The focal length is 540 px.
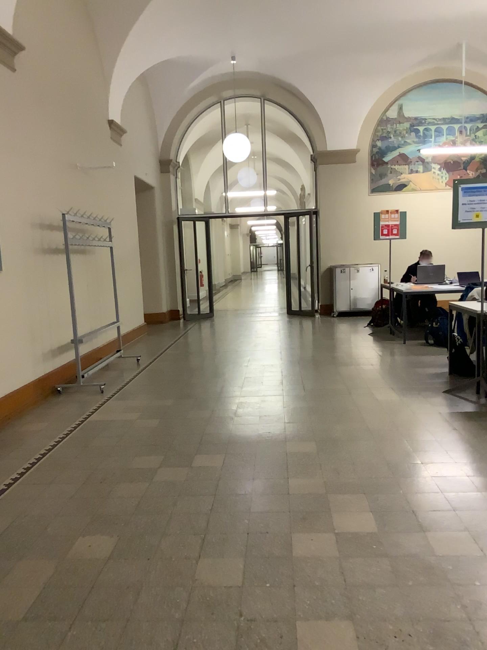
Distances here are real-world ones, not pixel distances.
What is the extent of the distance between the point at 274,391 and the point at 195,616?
305cm

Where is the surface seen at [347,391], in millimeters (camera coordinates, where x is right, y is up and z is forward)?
(941, -655, 4824)

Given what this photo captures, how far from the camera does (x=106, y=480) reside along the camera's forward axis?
3148 mm

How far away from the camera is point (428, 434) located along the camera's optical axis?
12.1 ft

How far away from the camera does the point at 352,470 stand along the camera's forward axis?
3.15 metres

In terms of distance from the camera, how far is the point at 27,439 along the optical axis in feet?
12.9

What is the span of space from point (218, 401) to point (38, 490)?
75.1 inches

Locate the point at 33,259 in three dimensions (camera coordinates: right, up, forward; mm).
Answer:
(-1928, 541, 4957)

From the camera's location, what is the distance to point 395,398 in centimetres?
453

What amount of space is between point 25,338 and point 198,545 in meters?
3.11

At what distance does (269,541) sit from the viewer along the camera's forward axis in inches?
95.0

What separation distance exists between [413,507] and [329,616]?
0.94 metres

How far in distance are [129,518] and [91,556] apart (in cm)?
35

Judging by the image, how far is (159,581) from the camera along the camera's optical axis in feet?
7.04

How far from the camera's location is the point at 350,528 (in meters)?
2.49

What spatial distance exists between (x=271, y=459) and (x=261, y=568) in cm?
118

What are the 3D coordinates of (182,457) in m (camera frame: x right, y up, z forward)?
(-0.39, -0.90, 3.47)

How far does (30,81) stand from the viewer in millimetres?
4977
